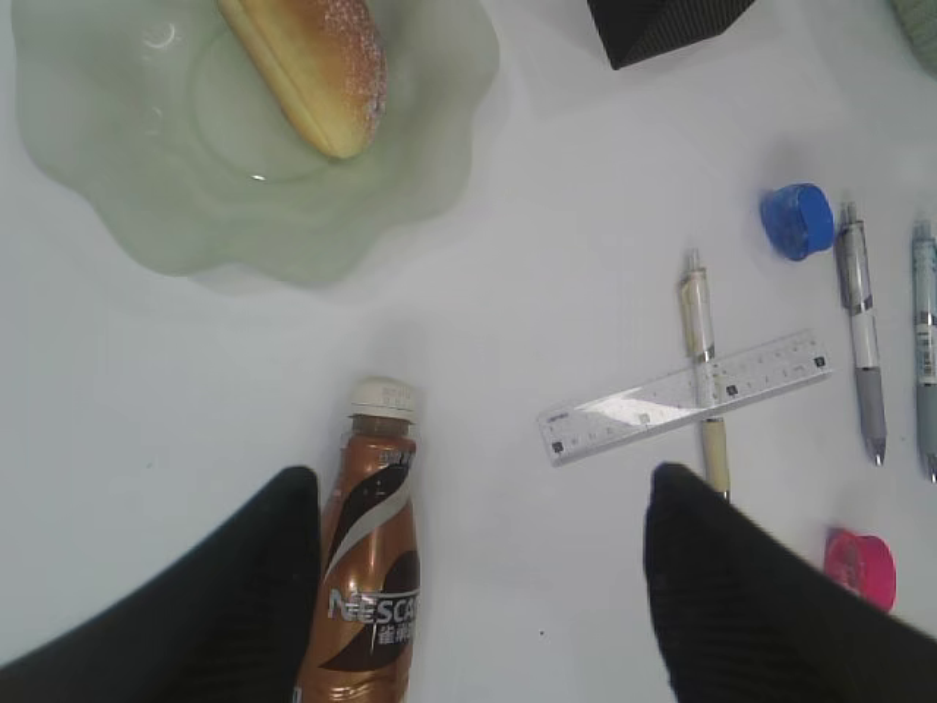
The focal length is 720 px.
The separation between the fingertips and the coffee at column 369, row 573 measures 23 cm.
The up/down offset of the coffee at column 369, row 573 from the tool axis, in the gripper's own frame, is 15 cm down.
